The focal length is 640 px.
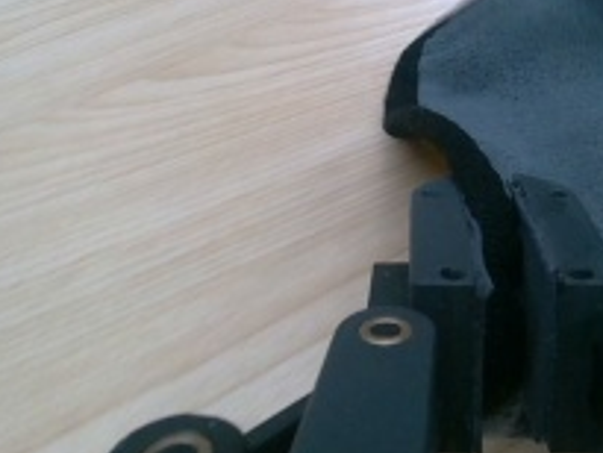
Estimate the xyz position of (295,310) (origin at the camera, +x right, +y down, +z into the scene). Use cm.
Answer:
(-0.1, 2.1, 16.3)

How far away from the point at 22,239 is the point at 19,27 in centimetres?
9.7

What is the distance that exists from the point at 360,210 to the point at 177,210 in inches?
2.02

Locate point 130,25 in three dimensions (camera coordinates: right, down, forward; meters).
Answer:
(-0.059, -0.072, 0.239)

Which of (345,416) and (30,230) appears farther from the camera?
(30,230)

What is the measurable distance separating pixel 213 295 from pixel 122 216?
0.04m

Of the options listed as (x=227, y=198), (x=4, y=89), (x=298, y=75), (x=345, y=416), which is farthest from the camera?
(x=4, y=89)

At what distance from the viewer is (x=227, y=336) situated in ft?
0.54

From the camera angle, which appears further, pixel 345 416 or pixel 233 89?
pixel 233 89

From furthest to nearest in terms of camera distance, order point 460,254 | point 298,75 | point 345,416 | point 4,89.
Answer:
point 4,89
point 298,75
point 460,254
point 345,416

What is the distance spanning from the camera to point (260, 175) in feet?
0.62

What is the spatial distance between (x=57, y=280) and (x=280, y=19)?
0.11 metres

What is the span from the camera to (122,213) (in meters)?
0.19

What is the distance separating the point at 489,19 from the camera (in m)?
0.18

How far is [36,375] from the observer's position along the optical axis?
0.553 feet

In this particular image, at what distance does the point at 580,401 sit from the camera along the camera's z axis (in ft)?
0.24

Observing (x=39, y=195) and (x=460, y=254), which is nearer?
(x=460, y=254)

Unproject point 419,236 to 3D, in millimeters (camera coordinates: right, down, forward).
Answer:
(16, 1, 88)

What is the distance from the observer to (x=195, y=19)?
23.4 cm

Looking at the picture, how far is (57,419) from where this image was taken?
0.528 feet

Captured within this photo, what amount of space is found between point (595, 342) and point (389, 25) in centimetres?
16.5

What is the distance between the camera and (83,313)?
175 mm
